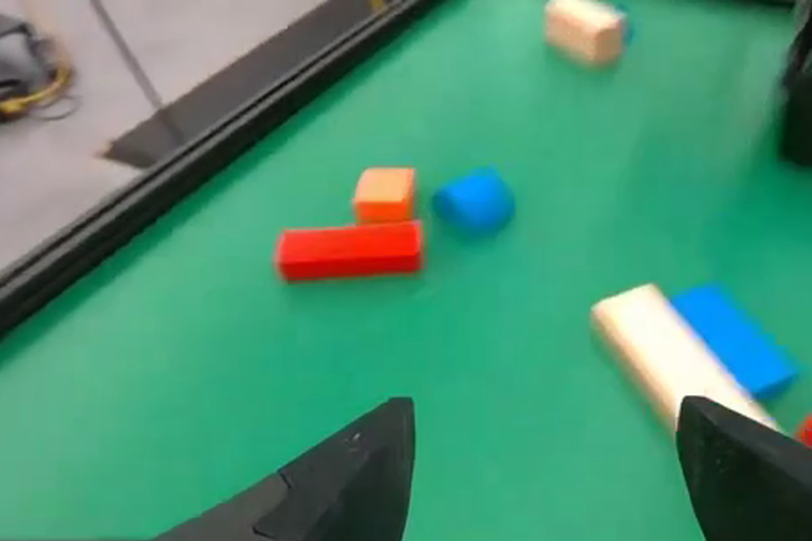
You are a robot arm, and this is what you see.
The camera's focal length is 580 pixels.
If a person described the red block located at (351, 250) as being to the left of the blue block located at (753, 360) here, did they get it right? Yes.
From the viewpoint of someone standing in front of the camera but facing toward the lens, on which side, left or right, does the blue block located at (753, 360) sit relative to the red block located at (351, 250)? Left.
